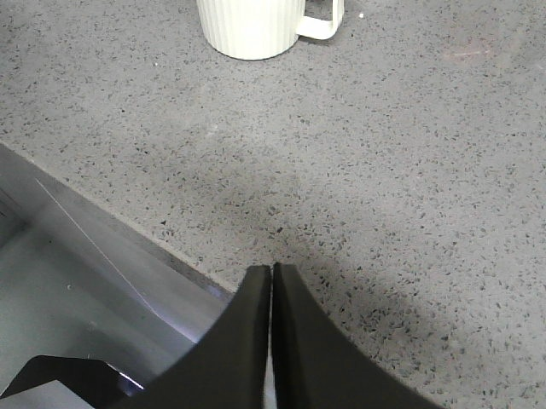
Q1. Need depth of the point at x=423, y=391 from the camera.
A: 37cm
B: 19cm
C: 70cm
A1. B

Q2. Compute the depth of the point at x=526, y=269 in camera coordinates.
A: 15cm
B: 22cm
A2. B

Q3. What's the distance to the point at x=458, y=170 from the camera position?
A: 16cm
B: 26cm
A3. B

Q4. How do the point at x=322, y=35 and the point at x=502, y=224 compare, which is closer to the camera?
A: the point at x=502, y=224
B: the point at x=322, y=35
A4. A

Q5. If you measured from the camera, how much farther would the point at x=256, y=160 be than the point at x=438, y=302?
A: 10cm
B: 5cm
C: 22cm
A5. B

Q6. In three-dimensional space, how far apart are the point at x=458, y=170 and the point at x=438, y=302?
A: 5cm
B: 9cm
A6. B

